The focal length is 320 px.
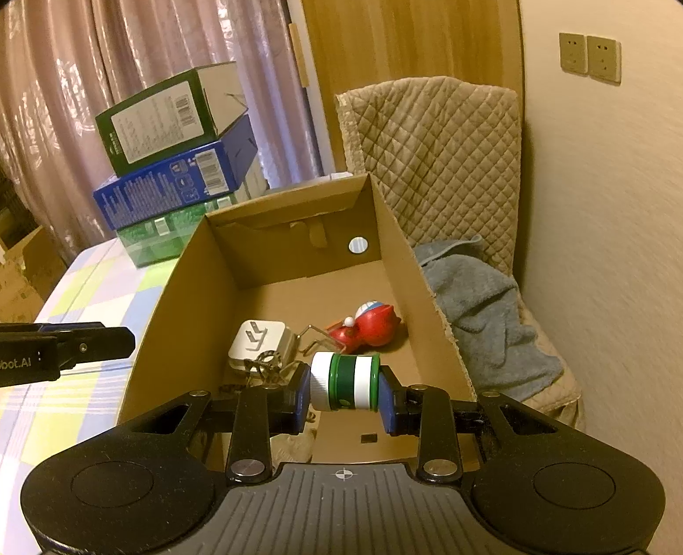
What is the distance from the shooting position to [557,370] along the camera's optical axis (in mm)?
554

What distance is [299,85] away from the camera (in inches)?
49.40

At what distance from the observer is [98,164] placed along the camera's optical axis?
128.6 centimetres

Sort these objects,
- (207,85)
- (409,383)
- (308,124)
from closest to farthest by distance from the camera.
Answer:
(409,383) < (207,85) < (308,124)

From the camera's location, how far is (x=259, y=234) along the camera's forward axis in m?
0.403

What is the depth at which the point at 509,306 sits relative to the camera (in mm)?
650

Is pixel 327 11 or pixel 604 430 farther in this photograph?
pixel 604 430

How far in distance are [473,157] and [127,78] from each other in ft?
4.834

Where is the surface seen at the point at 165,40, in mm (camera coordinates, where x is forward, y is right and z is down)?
(1027, -784, -1074)

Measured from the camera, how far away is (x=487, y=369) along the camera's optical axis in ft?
1.925

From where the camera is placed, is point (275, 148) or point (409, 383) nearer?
point (409, 383)

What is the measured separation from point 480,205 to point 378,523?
77.9 cm

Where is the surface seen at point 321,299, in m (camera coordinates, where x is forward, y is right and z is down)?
(0.413, -0.025, 0.028)

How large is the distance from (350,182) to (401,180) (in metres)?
0.331

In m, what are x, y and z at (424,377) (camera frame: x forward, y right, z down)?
(0.278, 0.074, 0.089)

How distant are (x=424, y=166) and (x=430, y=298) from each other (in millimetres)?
544

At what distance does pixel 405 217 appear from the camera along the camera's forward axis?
716mm

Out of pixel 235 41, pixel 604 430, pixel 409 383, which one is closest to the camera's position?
pixel 409 383

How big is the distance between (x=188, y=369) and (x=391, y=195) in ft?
1.793

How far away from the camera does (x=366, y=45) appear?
1.817 feet

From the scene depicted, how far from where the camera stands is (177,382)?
24.6cm

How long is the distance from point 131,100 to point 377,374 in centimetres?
53.2
